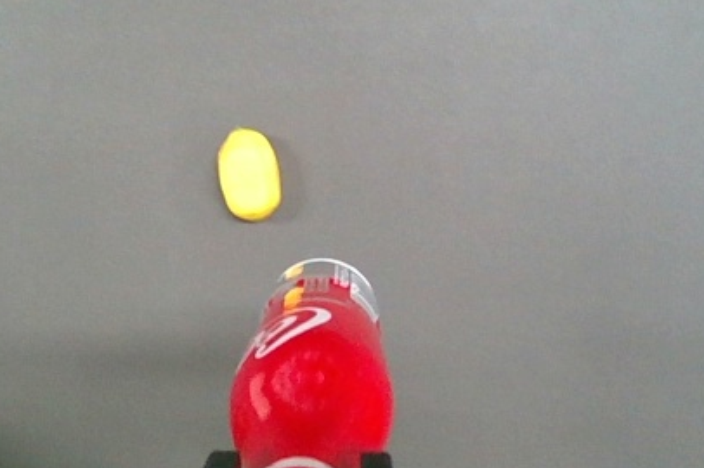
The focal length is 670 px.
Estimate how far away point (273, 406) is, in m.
0.177
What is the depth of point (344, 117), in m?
0.611
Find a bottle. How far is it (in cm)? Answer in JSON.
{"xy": [311, 385], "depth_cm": 18.0}
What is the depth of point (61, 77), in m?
0.609
